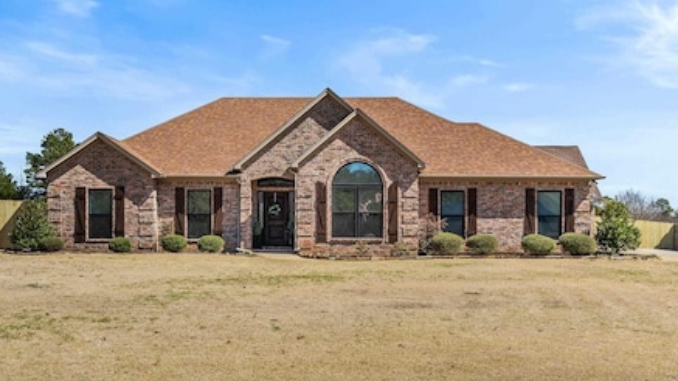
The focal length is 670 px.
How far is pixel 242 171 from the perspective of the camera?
1047 inches

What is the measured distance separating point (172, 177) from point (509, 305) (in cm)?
1667

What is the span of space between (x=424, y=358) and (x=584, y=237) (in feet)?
63.9

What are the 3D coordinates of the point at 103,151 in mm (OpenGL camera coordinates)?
(-9367, 1571, -26320)

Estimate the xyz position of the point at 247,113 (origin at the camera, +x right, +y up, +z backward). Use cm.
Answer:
(-435, 365, -3160)

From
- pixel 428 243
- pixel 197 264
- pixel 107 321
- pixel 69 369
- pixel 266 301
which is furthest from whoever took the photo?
pixel 428 243

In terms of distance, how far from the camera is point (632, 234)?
27.3 meters

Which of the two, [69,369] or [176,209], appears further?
[176,209]

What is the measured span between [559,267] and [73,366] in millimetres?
17431

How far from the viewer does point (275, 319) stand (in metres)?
11.7

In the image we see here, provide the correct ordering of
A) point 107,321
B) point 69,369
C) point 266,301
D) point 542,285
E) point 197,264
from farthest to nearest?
point 197,264 > point 542,285 > point 266,301 > point 107,321 > point 69,369

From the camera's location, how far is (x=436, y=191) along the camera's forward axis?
27.1 metres

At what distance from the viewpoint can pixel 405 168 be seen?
25.5m

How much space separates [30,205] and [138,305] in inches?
639

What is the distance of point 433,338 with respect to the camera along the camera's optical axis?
406 inches

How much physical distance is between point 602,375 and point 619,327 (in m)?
3.74

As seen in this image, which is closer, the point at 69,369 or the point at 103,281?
the point at 69,369

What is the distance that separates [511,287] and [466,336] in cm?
674

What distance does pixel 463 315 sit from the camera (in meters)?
12.5

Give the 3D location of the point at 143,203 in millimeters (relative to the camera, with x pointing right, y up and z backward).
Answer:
(-7788, -525, -26411)

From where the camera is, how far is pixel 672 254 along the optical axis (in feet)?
102

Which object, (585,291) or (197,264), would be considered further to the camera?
(197,264)

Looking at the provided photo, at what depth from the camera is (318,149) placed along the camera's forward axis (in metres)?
25.3
